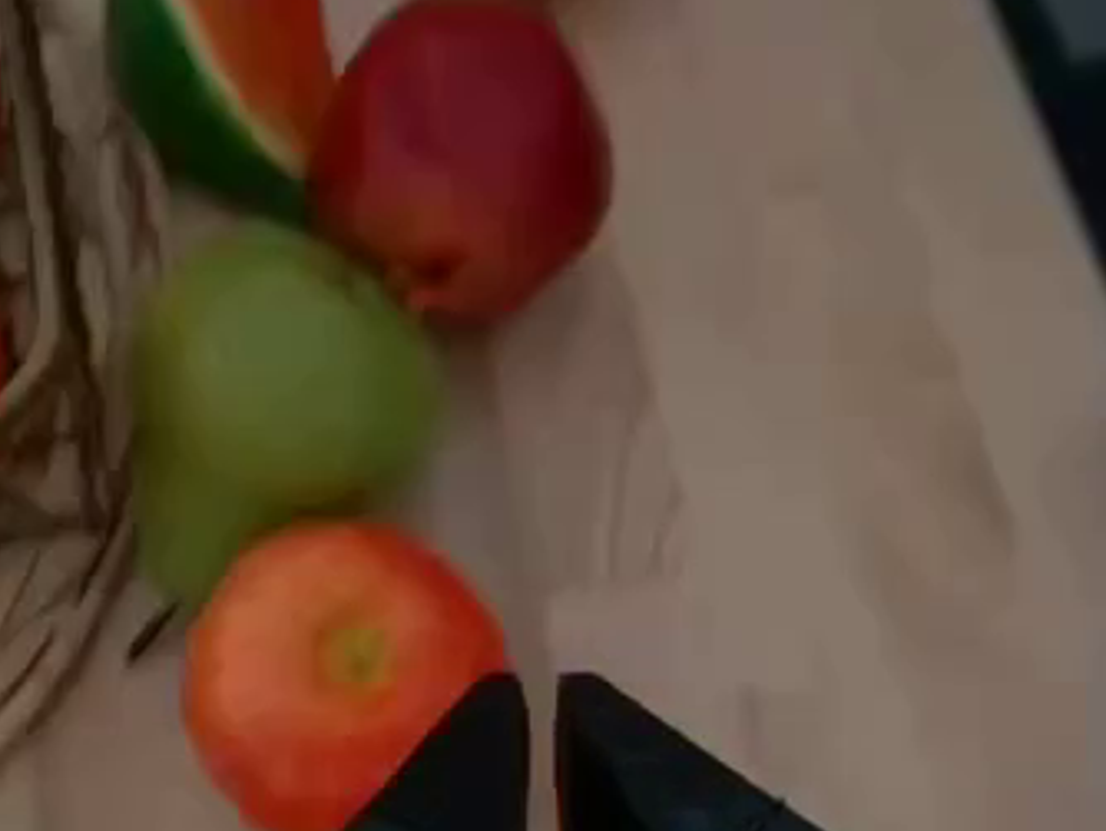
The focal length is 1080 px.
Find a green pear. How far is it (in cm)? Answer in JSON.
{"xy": [286, 359], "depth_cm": 23.9}
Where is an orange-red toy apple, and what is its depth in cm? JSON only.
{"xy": [461, 167], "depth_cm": 26.2}
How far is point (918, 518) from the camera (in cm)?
30.5
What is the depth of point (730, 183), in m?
0.339
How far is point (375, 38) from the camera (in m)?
0.274
